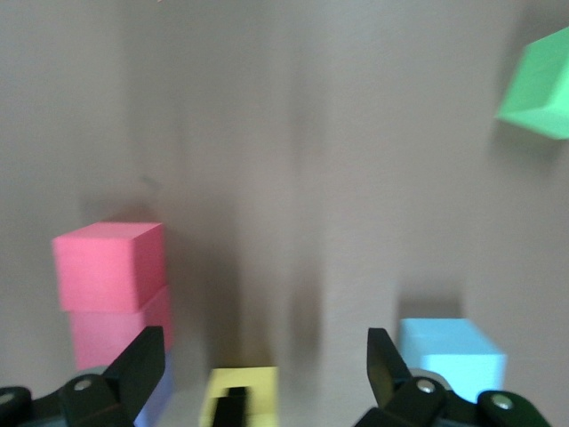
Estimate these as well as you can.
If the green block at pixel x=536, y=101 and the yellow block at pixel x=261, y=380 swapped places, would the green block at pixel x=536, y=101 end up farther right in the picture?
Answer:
no
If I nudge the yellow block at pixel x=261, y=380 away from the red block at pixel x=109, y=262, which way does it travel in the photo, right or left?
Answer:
right
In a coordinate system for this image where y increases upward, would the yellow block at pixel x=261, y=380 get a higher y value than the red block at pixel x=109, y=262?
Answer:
no
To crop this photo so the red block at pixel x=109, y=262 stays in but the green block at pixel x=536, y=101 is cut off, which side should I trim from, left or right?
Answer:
right
